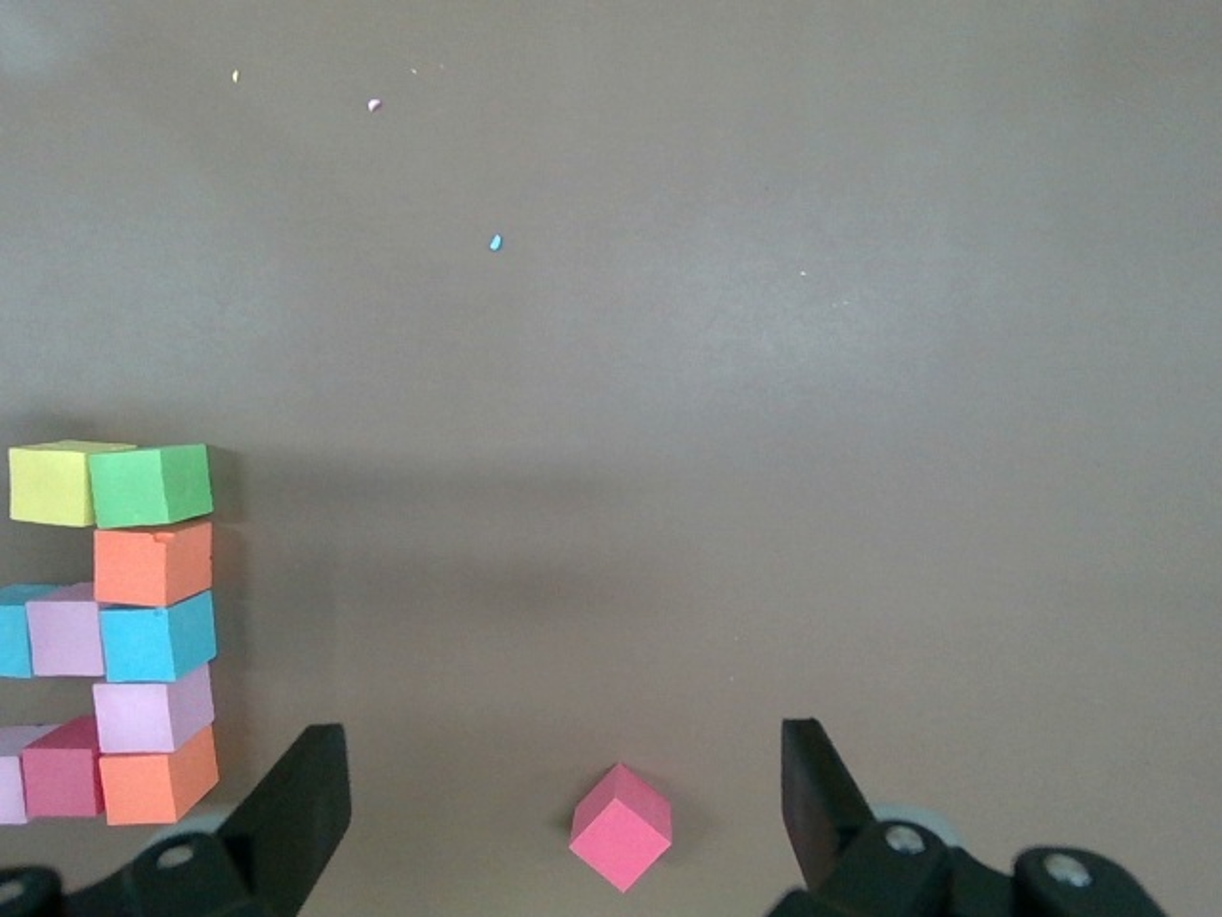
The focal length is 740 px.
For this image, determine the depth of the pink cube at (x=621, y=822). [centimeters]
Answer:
~58.8 cm.
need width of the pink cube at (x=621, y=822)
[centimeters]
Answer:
~7.6 cm.
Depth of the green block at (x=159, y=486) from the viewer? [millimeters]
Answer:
~574 mm.
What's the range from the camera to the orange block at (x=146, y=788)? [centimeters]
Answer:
~60.3 cm.
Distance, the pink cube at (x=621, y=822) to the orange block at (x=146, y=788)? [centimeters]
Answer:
~39.3 cm.
